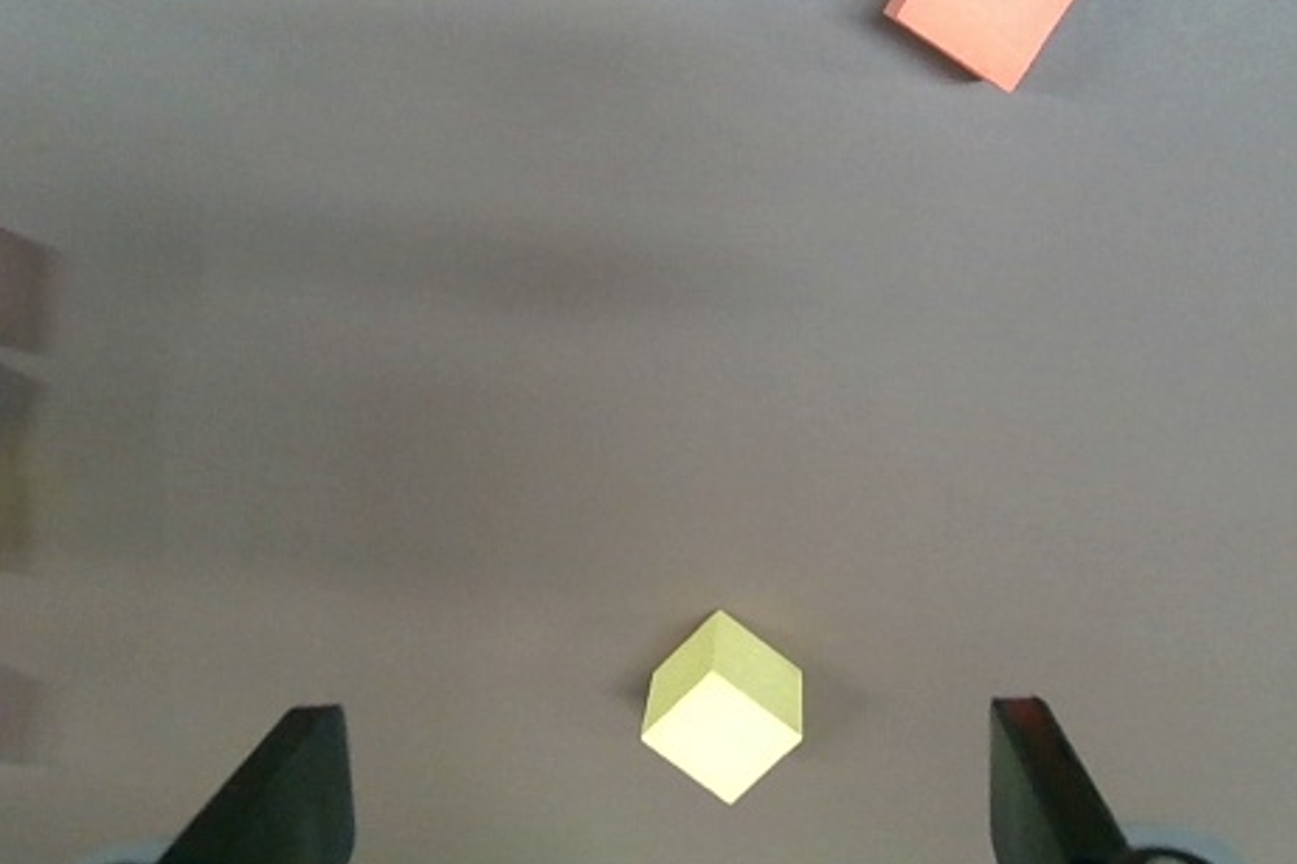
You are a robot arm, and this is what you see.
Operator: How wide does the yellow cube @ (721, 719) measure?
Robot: approx. 8.2 cm
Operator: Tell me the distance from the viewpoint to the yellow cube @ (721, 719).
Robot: approx. 56.7 cm
